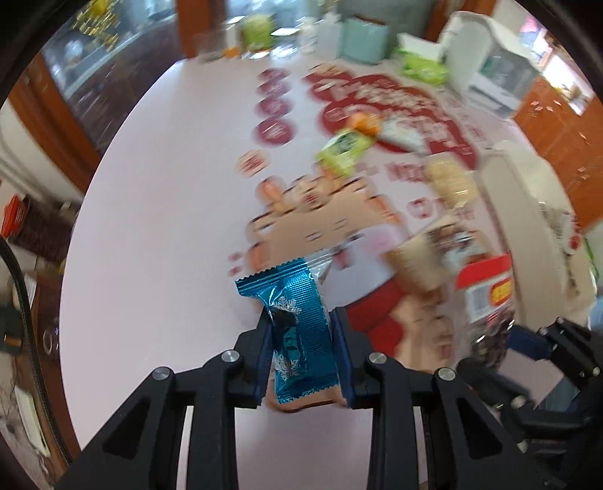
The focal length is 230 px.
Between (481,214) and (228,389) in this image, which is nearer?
(228,389)

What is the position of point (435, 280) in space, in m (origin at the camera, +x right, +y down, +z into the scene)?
(0.138, 0.026, 0.207)

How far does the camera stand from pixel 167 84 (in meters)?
0.346

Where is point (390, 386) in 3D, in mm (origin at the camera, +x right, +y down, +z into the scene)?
(29, 43, 63)

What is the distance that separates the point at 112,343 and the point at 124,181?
0.217 meters

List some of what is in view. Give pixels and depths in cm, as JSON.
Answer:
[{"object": "pink table", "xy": [170, 226], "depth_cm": 22.7}]

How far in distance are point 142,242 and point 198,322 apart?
11.6 centimetres

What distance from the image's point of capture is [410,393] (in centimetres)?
5.8

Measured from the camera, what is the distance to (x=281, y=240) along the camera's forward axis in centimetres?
22.8

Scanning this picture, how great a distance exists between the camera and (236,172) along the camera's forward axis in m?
0.256

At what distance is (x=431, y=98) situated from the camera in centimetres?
37.9

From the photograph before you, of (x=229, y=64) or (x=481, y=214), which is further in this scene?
(x=229, y=64)

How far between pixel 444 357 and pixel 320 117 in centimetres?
35.7

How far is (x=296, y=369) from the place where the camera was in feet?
0.358

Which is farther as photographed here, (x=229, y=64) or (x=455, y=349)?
(x=229, y=64)

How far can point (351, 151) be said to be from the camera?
0.844 ft

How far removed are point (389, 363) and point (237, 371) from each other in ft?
0.182

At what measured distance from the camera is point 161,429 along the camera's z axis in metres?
0.043
